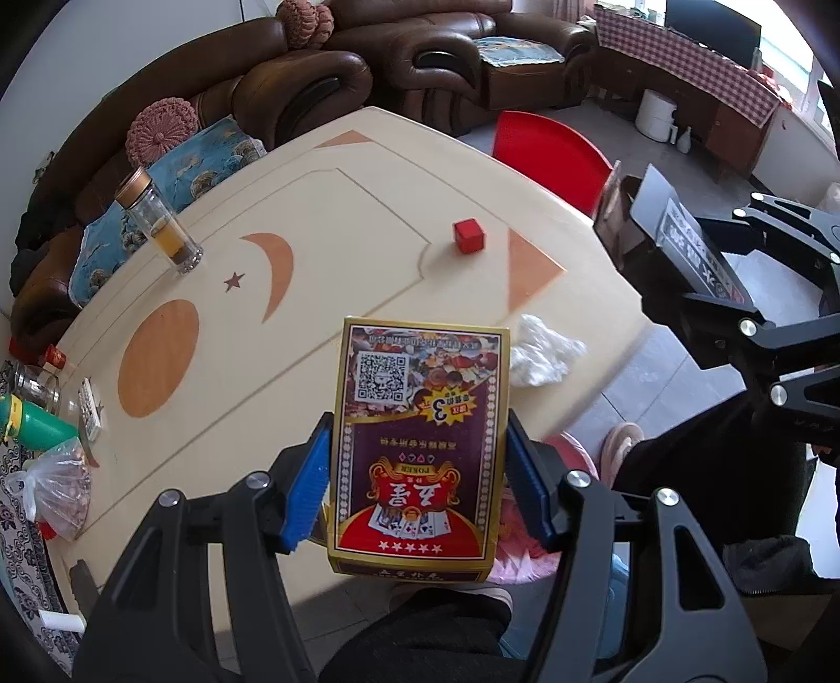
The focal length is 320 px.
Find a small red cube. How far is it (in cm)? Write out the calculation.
Position in the image: (469, 237)
Endpoints: (465, 219), (474, 253)
Apparent size = sqrt((474 - 465)^2 + (253 - 219)^2) = 35 px
True size ≈ 4.2 cm
Distance = focal length * true size / apparent size = 320 * 4.2 / 35 = 38.4 cm
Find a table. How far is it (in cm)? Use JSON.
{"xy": [342, 237], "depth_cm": 41.8}
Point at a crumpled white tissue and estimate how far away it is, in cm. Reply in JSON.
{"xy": [541, 352], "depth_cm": 29.2}
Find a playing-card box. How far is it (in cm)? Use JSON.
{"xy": [418, 447], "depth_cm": 10.0}
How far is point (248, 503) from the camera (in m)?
0.063
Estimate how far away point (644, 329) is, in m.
0.306
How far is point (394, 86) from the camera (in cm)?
99.5
